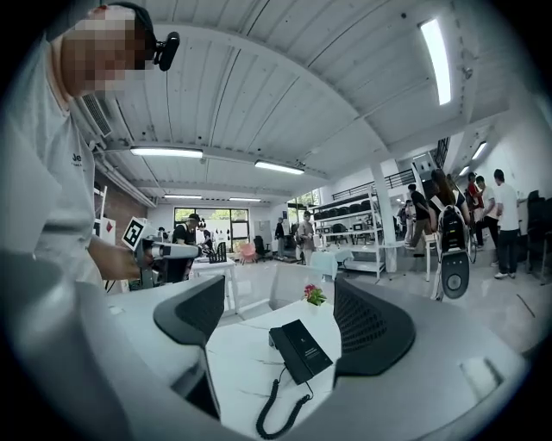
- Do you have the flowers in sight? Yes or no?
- yes
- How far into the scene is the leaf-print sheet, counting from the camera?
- I can't see the leaf-print sheet here.
